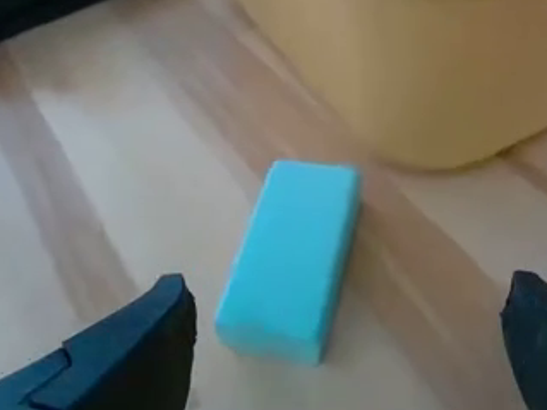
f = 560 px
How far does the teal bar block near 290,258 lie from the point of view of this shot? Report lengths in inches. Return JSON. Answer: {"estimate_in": 6.1}
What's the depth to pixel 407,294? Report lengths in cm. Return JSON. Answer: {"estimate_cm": 16.1}
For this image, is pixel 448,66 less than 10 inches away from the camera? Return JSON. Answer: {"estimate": true}
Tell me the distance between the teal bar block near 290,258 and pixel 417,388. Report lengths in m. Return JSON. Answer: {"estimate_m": 0.048}
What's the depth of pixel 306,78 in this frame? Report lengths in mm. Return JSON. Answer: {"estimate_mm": 219}
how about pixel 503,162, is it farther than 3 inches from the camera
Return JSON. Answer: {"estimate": true}
